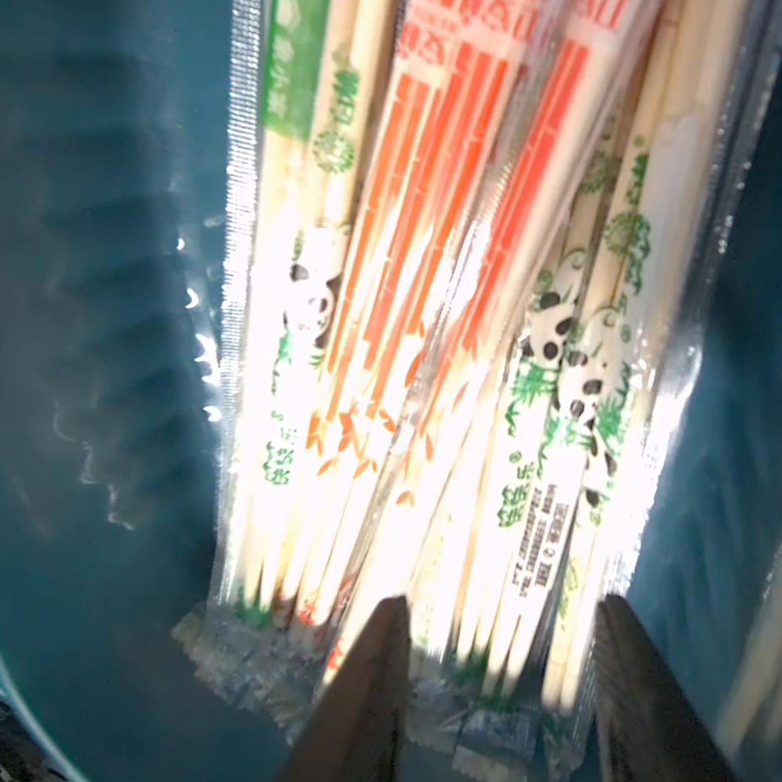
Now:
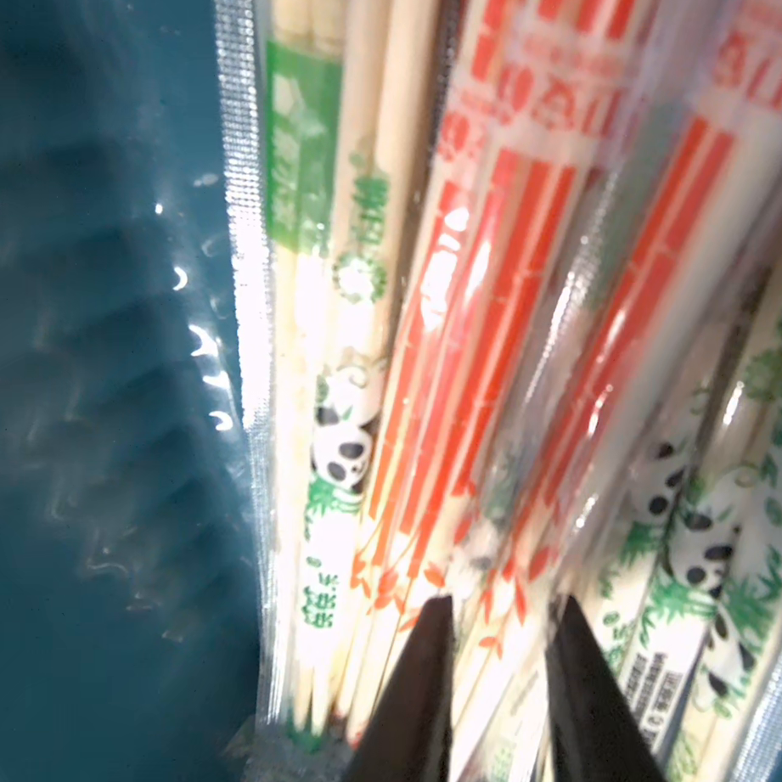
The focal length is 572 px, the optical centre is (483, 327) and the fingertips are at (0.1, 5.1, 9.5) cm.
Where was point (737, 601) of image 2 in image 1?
[604, 418]
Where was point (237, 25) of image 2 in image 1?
out of view
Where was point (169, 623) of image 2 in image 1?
[122, 506]
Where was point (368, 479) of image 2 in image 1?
[329, 334]
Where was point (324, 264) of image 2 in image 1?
[307, 141]
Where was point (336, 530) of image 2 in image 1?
[299, 384]
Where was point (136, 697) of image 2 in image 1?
[95, 564]
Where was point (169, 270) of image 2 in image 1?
[164, 173]
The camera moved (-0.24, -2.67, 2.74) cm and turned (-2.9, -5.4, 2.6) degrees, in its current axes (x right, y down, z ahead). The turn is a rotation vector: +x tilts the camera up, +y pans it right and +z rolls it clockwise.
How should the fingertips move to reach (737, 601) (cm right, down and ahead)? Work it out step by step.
Same point in image 1: (604, 418)
Lens distortion: small
Corrected for the turn = (604, 418) rotated by (2.9, 5.4, -2.6) degrees = (664, 384)
Shift in y = 384 − 601 = -217 px
Pixels from centre = 384 − 327 = 57 px
Depth = (focal length × move down − pixels from centre × move ahead) ÷ shift = (572 × (-2.67) − 57 × 2.74) ÷ (-217) = (-1527.24 − 156.18) ÷ (-217) = -1683.42 ÷ (-217) = 7.8 cm
Right of the camera ≈ 3.5 cm
Down from the camera ≈ 3.5 cm
Offset = (right, down, depth) − fingertips = (3.5, 3.5, 7.8) − (0.1, 5.1, 9.5) = (3.4, -1.6, -1.7) cm
If I closed now, would that point be between the fingertips? no
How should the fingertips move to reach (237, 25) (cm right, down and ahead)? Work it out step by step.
Same point in image 1: out of view, so can't triangulate
Estimated depth ≈ 8.0 cm
Right of the camera ≈ -3.5 cm
Down from the camera ≈ -4.0 cm
Offset = (right, down, depth) − fingertips = (-3.5, -4.0, 8.0) − (0.1, 5.1, 9.5) = (-3.6, -9.1, -1.5) cm
If I closed now, would that point be between the fingertips? no
